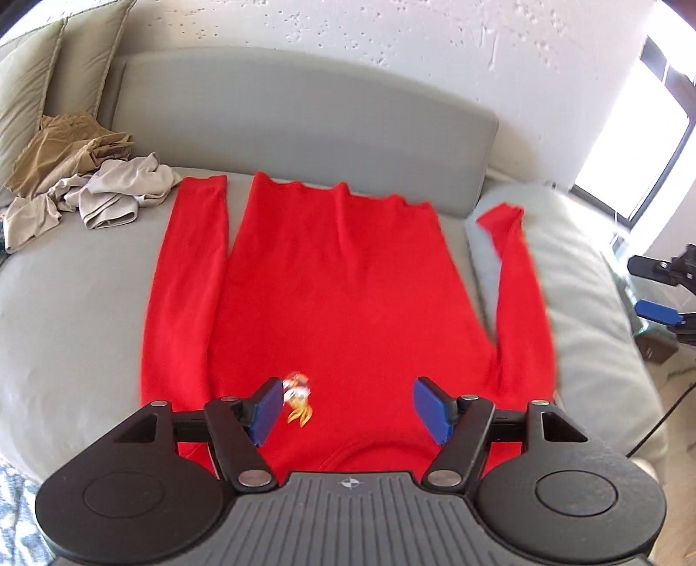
farther target (pixel x=486, y=556, pixel x=116, y=112): pixel x=116, y=112
farther target (pixel x=193, y=109, pixel x=283, y=294): pixel x=193, y=109
farther target (pixel x=297, y=356, pixel x=500, y=90): pixel x=500, y=90
